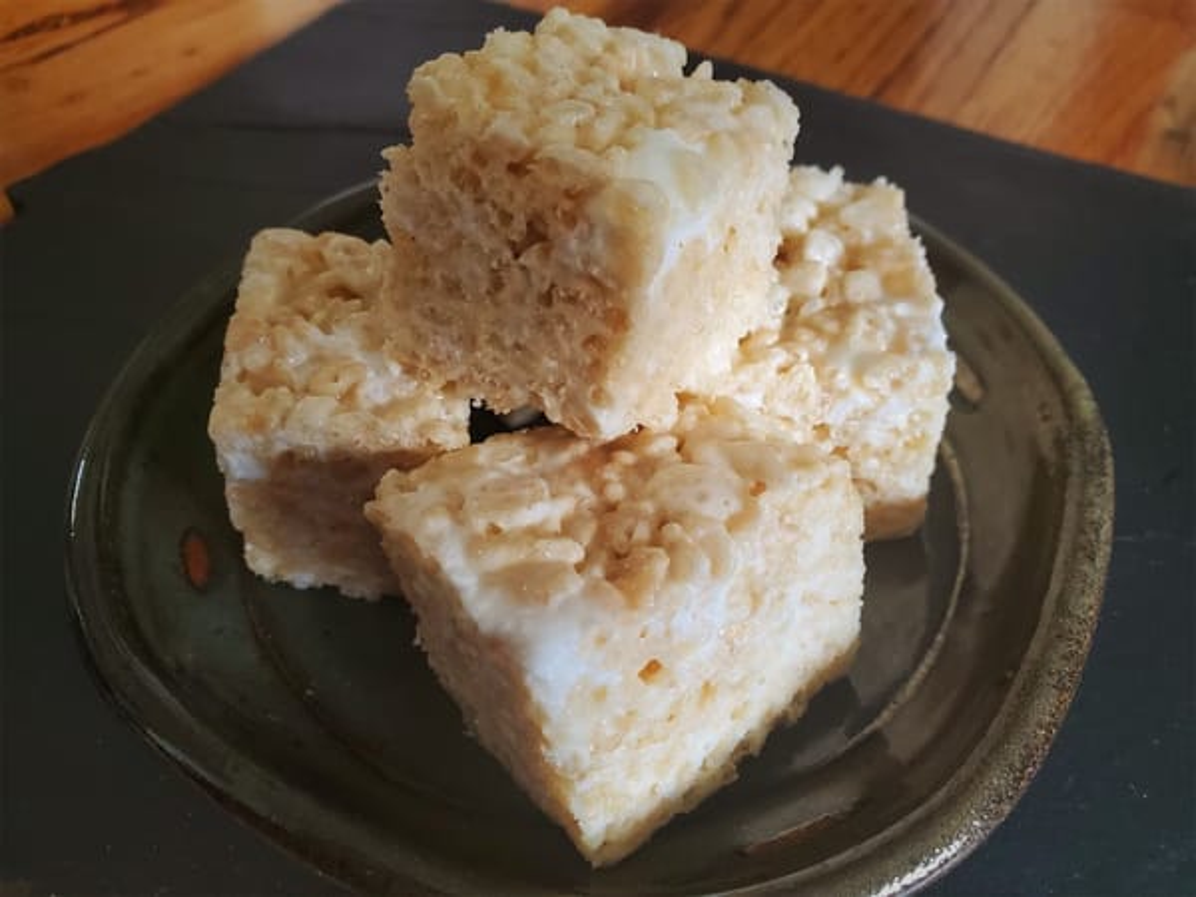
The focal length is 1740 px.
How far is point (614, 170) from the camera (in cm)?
23.6
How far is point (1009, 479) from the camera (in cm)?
29.6
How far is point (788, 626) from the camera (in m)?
0.26
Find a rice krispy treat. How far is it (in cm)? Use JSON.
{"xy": [626, 604], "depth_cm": 23.6}
